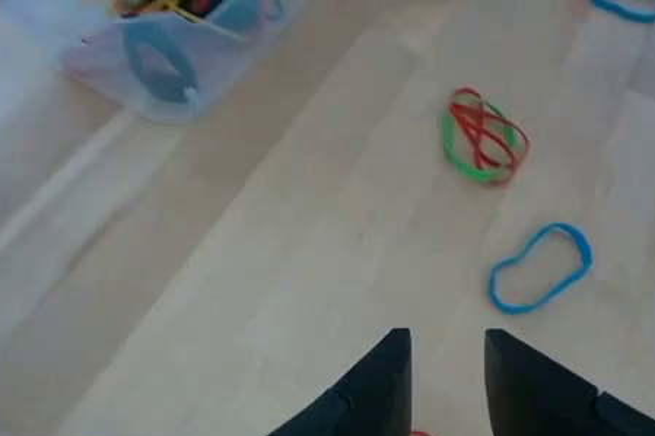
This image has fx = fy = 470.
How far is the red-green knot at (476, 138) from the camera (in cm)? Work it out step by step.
Actual span ≈ 6.0 cm
Edges: (446, 113), (516, 171)
Span in the image = √((516 - 446)² + (171 - 113)²) = 91 px
Depth = focal length · actual span / span in the image = 470 · 6.0 / 91 = 31.0 cm
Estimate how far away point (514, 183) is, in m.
0.299
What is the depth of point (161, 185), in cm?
26.8
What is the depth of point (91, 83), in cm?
28.9
